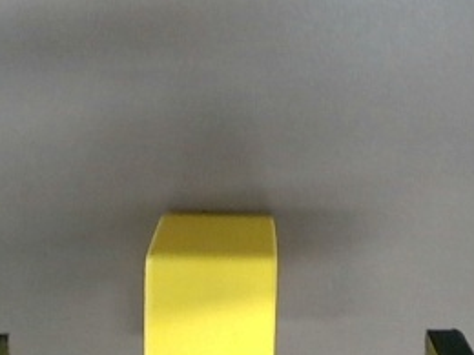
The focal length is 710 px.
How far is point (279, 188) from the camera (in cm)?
30.4
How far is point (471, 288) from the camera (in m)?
0.311
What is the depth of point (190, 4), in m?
0.291
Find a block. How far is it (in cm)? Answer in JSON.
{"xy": [210, 295], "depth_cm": 26.4}
